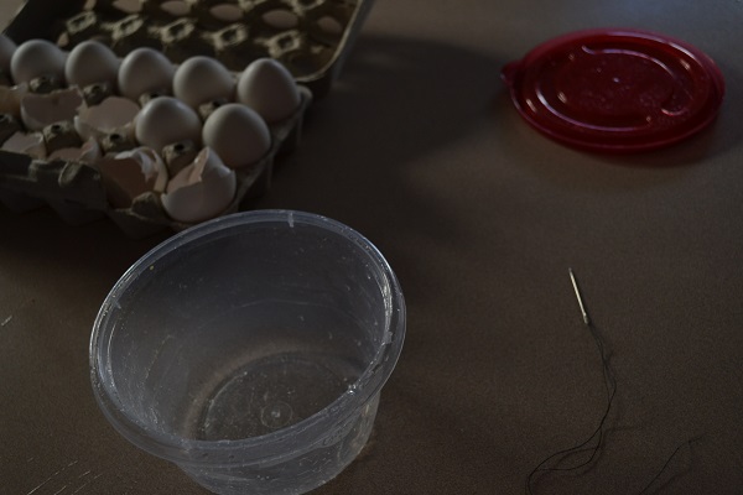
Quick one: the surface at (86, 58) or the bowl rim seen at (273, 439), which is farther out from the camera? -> Looking at the bowl rim seen at (273, 439) and the surface at (86, 58), the one further back is the surface at (86, 58).
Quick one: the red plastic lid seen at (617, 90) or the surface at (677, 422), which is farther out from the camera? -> Looking at the surface at (677, 422) and the red plastic lid seen at (617, 90), the one further back is the red plastic lid seen at (617, 90).
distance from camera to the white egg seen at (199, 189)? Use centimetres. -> From the lens, the white egg seen at (199, 189) is about 76 centimetres away.
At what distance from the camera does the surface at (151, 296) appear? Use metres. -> From the lens, the surface at (151, 296) is about 0.71 metres away.
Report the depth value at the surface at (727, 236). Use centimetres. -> The surface at (727, 236) has a depth from the camera of 77 centimetres.
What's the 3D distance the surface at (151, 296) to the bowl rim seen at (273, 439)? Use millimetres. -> A string stretched from the surface at (151, 296) to the bowl rim seen at (273, 439) would measure 133 millimetres.
